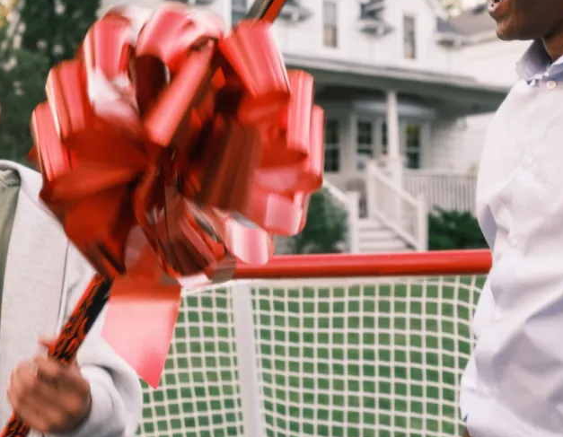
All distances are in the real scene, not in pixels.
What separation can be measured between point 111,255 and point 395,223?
18592 mm

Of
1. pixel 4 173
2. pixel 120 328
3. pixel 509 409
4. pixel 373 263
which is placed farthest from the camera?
pixel 373 263

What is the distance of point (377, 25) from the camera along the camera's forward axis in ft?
80.2

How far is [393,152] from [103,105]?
20.0 metres

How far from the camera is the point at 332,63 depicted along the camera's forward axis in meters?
21.0

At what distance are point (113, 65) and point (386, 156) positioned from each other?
21082 mm

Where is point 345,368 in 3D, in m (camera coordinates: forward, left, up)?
(3.24, -0.22, -0.53)

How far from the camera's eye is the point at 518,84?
175 cm

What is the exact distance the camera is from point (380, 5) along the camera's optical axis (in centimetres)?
2477

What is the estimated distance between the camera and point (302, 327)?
3179mm

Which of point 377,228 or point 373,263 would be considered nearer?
point 373,263

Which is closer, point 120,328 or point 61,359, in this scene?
point 120,328

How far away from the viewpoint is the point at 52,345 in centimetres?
116

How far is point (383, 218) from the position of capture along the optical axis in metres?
19.4

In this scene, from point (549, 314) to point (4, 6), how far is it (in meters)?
30.2

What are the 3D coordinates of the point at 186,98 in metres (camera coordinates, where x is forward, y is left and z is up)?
(0.86, 0.09, 0.12)

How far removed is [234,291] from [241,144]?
1878mm

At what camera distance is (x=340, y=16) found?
23637mm

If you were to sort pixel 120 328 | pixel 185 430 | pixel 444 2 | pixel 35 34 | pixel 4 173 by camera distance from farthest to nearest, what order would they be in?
pixel 444 2 > pixel 35 34 > pixel 185 430 > pixel 4 173 > pixel 120 328

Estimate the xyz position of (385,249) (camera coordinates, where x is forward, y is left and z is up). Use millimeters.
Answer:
(18994, -2146, -647)

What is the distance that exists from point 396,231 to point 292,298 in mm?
16209

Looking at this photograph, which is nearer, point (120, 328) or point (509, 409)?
point (120, 328)

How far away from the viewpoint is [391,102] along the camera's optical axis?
21613 mm
